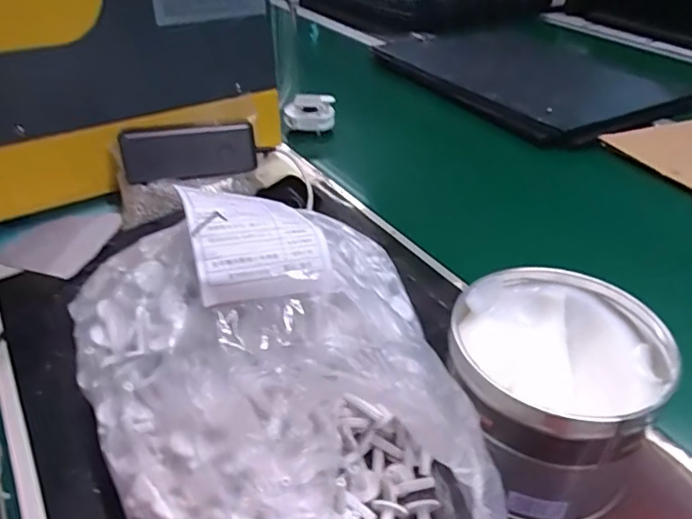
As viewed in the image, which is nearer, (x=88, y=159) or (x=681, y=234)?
(x=88, y=159)

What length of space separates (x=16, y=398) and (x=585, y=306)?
1.372ft

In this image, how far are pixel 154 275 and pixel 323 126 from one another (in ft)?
1.62

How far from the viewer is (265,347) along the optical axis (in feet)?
1.00

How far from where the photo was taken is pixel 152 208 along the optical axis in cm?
54.4

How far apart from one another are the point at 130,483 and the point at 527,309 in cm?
27.0

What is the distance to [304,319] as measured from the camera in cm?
31.2

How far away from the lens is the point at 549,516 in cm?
31.7

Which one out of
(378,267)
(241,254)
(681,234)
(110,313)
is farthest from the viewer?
(681,234)

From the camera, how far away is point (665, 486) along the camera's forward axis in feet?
1.09

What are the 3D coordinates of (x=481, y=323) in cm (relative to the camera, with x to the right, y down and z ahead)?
(9.2, 4.3, 36.3)

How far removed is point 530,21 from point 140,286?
1.48 m

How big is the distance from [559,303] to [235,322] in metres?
0.22

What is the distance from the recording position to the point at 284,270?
1.013ft

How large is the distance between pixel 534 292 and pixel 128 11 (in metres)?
0.55

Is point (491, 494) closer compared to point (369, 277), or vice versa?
point (491, 494)

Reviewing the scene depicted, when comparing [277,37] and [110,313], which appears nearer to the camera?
[110,313]

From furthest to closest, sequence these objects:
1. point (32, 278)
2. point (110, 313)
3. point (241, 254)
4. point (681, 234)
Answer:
point (681, 234), point (32, 278), point (110, 313), point (241, 254)

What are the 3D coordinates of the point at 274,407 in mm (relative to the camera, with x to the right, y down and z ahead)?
(-40, 84, 309)

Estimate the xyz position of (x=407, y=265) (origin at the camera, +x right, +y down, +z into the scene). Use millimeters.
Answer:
(61, 6, 537)

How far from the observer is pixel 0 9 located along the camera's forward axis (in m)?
0.69

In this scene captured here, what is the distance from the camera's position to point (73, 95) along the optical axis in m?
0.93

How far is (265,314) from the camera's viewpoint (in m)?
0.31
